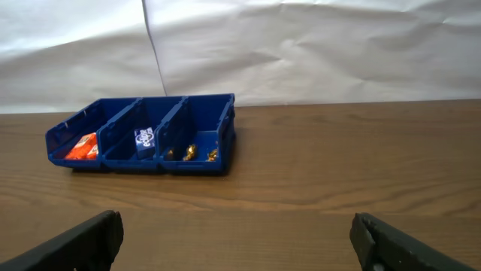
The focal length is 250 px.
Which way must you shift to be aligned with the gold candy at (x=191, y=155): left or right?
left
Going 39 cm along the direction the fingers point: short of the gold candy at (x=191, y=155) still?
no
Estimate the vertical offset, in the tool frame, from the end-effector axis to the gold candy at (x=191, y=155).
down: 15.8 cm
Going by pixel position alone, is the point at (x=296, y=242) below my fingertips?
yes
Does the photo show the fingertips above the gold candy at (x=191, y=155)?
no
